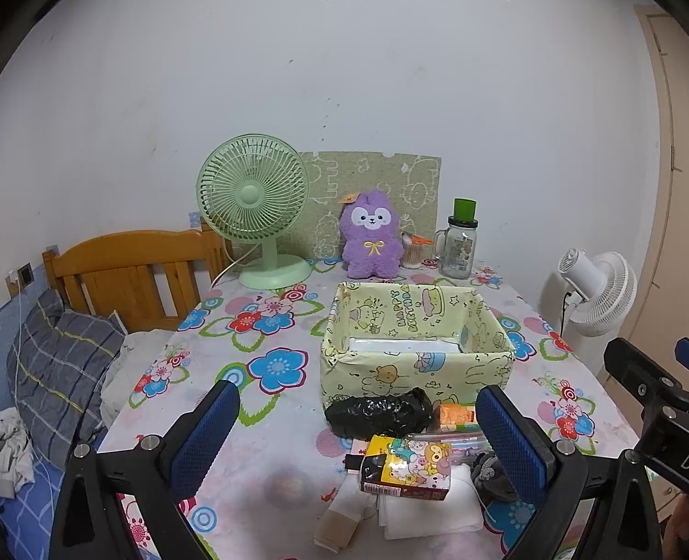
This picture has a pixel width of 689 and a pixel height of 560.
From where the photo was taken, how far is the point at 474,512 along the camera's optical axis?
160 millimetres

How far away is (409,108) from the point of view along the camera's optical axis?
0.607m

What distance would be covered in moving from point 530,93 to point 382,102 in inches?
17.75

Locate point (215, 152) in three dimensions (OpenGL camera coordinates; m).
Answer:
(-0.233, 0.234, -0.439)

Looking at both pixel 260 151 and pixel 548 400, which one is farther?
pixel 260 151

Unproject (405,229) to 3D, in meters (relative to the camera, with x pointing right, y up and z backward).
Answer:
(0.162, 0.136, -0.737)

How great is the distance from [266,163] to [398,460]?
48.0cm

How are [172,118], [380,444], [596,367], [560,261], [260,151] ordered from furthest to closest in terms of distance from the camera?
1. [596,367]
2. [560,261]
3. [172,118]
4. [260,151]
5. [380,444]

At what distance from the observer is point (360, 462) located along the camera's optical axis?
217mm

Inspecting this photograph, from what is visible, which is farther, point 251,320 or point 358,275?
point 358,275

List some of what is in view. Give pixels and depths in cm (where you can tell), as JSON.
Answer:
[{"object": "purple plush toy", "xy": [372, 239], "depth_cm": 62.0}, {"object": "cartoon tissue pack", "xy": [406, 467], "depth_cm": 18.9}, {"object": "crumpled black bag", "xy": [379, 412], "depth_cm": 24.0}, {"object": "green lid", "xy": [464, 209], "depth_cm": 58.0}, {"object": "yellow-green cartoon box", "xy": [416, 348]}]

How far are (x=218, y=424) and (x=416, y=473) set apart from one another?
174 millimetres

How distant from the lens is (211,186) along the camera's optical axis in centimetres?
46.8

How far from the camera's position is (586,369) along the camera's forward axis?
1.048ft

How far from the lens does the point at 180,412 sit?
28.3cm

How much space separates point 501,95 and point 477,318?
664 millimetres

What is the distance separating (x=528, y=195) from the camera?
2.251 ft

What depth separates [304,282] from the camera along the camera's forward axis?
62.4cm
